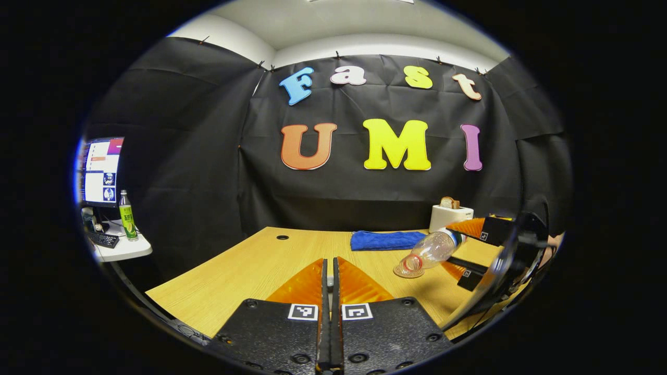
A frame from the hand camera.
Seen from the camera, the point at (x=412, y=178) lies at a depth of 0.715 m.
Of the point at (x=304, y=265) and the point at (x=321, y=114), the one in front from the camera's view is the point at (x=304, y=265).
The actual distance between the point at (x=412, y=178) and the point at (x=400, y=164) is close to 0.097 m.
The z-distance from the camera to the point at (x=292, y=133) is 0.836 m.
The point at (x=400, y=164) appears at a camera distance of 0.730 m.
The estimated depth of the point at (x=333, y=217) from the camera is 0.766 m.
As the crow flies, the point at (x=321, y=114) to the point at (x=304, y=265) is 0.820 m.
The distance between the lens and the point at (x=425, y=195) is 0.698 m.
